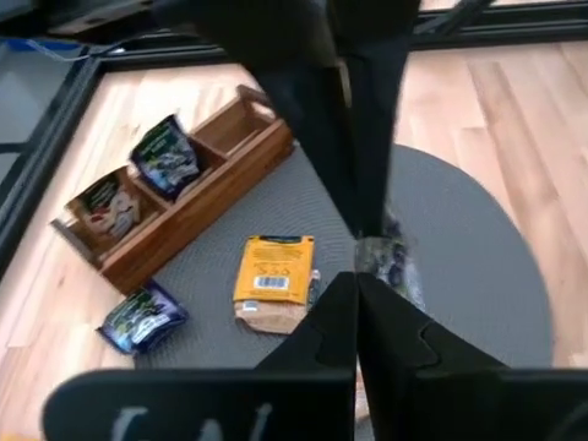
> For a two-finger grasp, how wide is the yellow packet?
6.9 centimetres
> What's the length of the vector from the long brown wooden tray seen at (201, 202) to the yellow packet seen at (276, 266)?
9.8 centimetres
